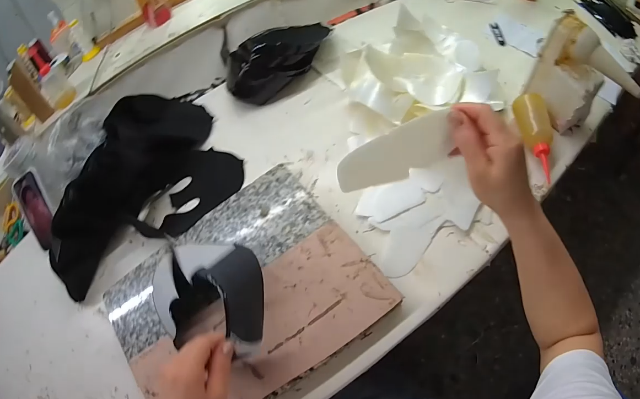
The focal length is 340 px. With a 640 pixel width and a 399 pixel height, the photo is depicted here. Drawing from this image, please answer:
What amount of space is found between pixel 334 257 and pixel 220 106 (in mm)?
390

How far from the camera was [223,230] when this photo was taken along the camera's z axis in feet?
1.605

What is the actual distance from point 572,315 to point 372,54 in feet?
1.550

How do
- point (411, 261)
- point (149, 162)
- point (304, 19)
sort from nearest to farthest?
point (411, 261) → point (149, 162) → point (304, 19)

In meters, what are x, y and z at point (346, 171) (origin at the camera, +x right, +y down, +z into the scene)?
(0.028, -0.030, 0.363)

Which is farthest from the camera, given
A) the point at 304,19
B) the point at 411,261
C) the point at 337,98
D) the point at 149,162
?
the point at 304,19

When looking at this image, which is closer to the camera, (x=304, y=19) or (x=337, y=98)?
(x=337, y=98)

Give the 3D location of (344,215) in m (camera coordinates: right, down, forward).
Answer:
(0.037, 0.024, 0.505)

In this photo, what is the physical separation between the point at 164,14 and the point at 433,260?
0.809m

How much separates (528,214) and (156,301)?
1.609 ft

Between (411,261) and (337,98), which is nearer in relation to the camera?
(411,261)

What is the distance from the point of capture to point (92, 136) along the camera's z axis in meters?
0.598

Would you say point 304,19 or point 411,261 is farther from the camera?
point 304,19

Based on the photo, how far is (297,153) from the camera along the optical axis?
57.2 centimetres

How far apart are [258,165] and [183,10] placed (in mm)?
506

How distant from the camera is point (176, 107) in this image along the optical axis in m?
0.627

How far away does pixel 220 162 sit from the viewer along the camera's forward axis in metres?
0.579

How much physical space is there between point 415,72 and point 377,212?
10.10 inches

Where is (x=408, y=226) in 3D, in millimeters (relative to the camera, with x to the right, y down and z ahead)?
(126, 39, 477)

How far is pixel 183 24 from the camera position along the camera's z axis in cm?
68.0

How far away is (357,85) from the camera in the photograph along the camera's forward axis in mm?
587

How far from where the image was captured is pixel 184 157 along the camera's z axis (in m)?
0.590

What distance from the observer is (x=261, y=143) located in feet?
1.936
